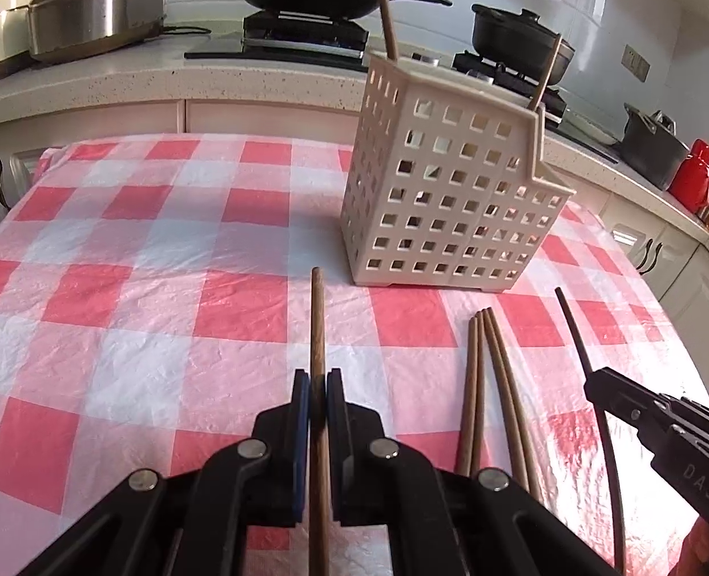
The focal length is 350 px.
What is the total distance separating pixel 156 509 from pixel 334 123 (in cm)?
42.7

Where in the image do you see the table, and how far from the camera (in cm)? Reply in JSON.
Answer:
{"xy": [91, 319], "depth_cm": 17.3}

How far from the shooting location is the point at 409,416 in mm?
183

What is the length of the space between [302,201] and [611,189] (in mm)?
560

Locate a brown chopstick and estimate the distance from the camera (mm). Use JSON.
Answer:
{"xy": [317, 319], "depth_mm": 158}

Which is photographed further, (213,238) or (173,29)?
(173,29)

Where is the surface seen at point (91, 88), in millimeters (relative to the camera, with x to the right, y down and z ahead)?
(-307, -247, 285)

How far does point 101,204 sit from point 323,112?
27.0 cm

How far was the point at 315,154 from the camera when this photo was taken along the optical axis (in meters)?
0.390

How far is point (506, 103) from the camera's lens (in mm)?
157

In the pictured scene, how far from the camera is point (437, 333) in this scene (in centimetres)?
23.2

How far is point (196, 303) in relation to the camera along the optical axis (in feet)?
0.668

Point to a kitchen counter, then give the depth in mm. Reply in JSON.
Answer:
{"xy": [91, 84], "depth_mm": 281}

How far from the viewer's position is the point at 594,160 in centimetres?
45.5

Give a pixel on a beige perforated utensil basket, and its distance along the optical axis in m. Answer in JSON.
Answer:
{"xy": [444, 192], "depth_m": 0.198}

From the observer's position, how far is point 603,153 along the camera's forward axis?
20.98 inches

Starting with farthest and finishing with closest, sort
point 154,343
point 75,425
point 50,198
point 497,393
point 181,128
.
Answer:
point 181,128 → point 50,198 → point 497,393 → point 154,343 → point 75,425

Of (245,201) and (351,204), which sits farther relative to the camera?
(245,201)

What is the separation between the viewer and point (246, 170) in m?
0.334

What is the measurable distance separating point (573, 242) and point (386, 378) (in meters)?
0.361

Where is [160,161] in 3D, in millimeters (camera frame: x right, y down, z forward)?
(-206, -139, 322)
